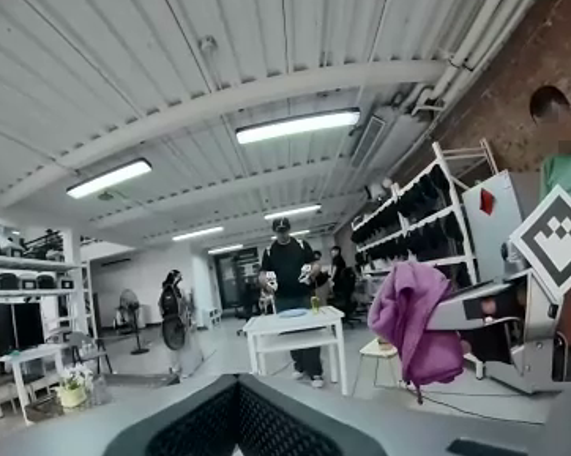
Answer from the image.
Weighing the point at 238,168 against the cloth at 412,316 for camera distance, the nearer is the cloth at 412,316.
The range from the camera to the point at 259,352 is 1.8 meters.
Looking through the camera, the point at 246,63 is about 1.9 meters away.
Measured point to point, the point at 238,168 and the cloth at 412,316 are 3.7 meters apart.
